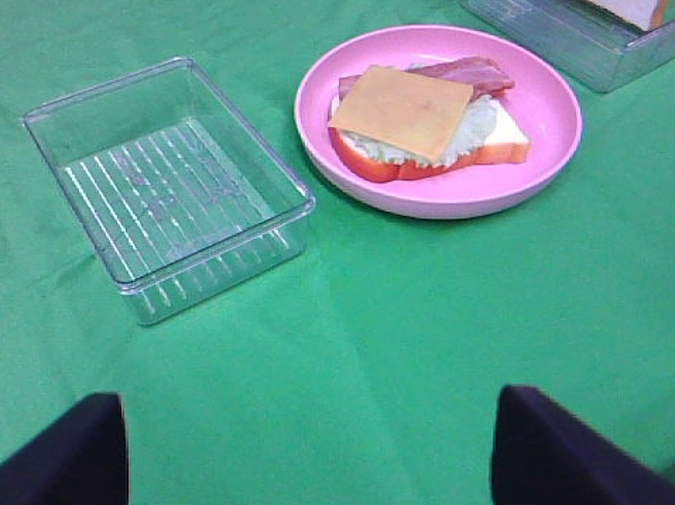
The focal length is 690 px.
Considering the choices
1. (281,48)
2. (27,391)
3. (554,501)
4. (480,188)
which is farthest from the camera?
(281,48)

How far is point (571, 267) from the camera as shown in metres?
0.468

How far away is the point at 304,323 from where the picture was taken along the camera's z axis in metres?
0.434

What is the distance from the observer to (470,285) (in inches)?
17.97

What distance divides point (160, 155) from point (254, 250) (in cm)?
14.5

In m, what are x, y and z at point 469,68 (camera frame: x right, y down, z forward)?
(0.103, -0.145, 0.554)

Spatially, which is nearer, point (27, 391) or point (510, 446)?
point (510, 446)

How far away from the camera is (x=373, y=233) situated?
484 mm

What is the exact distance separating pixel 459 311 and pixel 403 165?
4.70 inches

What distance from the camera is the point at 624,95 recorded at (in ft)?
1.933

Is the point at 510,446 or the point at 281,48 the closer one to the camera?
the point at 510,446

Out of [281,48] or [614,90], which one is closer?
[614,90]

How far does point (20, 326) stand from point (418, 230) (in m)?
0.268

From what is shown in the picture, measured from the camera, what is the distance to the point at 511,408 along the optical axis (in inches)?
4.39

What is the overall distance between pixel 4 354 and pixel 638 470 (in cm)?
40.5

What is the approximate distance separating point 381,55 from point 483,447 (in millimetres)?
343

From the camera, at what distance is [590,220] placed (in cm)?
49.6

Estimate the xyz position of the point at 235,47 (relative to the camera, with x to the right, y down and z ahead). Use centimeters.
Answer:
(-9.3, -18.7, 63.2)

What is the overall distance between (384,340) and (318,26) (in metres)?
0.353

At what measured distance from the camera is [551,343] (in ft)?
1.407

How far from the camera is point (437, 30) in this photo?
1.935 feet

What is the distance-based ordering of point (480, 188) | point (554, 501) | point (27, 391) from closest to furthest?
1. point (554, 501)
2. point (27, 391)
3. point (480, 188)

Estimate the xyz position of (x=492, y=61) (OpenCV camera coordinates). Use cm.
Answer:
(12.5, -15.5, 57.3)
